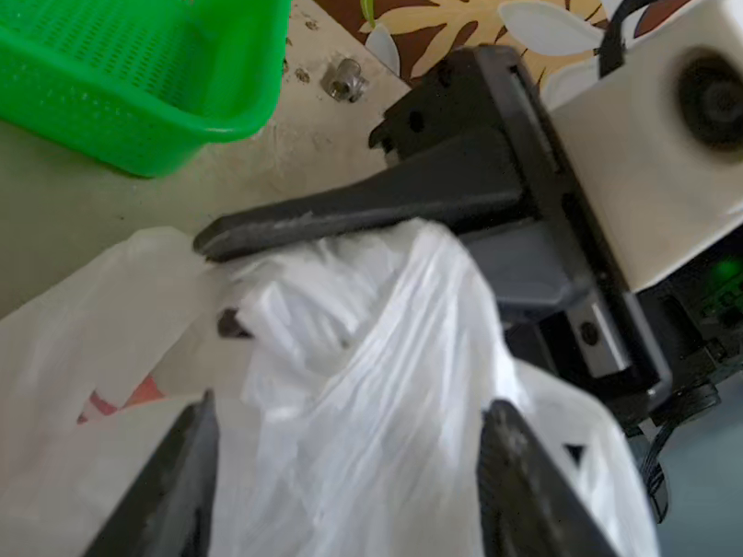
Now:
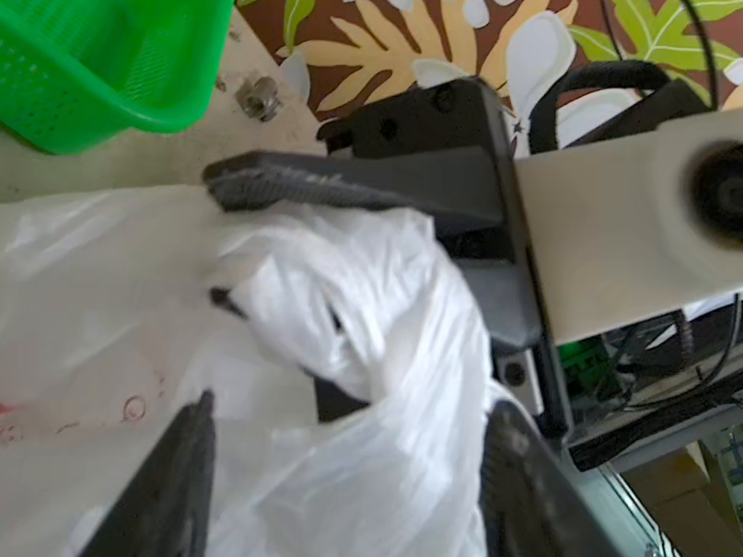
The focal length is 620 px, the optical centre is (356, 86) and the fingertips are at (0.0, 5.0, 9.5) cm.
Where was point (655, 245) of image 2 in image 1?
[662, 175]
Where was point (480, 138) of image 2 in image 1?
[484, 112]
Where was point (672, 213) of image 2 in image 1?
[664, 139]
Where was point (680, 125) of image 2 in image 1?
[650, 44]
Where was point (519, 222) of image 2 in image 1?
[555, 178]
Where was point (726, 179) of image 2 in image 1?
[708, 87]
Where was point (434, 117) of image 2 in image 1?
[444, 101]
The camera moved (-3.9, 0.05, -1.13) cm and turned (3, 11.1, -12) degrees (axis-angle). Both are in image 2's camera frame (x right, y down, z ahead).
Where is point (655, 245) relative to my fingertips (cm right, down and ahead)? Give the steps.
Same point in image 1: (662, 175)
Lens distortion: small
Without the rotation = (662, 175) rotated by (-3, -11.1, 12) degrees = (501, 247)
Disparity in x = 501 - 655 = -154 px
Pixels from centre = 501 - 356 = 145 px
Depth = (focal length * move right - pixels from centre * move ahead) / disparity = (620 * (-3.9) - 145 * (-1.13)) / (-154) = (-2418 - (-163.85)) / (-154) = -2254.15 / (-154) = 14.6 cm
Right of the camera ~ 7.1 cm
Down from the camera ~ 3.5 cm
Offset = (right, down, depth) - fingertips = (7.1, 3.5, 14.6) - (0.0, 5.0, 9.5) = (7.1, -1.5, 5.1) cm
Between the fingers? no
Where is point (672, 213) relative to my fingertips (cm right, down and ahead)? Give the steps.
Same point in image 1: (664, 139)
Lens distortion: small
Without the rotation = (664, 139) rotated by (-3, -11.1, 12) degrees = (509, 214)
Disparity in x = 509 - 672 = -163 px
Pixels from centre = 509 - 356 = 153 px
Depth = (focal length * move right - pixels from centre * move ahead) / disparity = (620 * (-3.9) - 153 * (-1.13)) / (-163) = (-2418 - (-172.89)) / (-163) = -2245.11 / (-163) = 13.8 cm
Right of the camera ~ 7.0 cm
Down from the camera ~ 2.6 cm
Offset = (right, down, depth) - fingertips = (7.0, 2.6, 13.8) - (0.0, 5.0, 9.5) = (7.0, -2.4, 4.3) cm
Between the fingers? no
